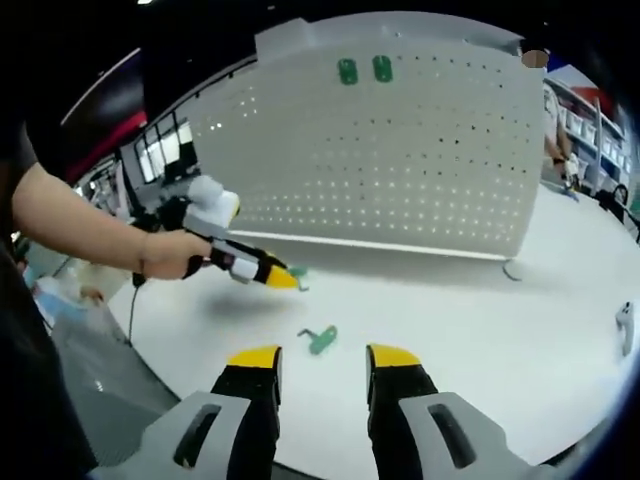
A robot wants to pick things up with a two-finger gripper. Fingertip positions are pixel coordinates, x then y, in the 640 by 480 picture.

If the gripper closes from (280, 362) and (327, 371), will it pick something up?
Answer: No

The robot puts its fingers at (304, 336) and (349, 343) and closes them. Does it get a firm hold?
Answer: Yes

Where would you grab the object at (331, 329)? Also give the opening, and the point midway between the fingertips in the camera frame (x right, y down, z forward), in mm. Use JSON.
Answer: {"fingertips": [[305, 355], [343, 328]], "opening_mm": 60, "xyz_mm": [1, 118, 246]}

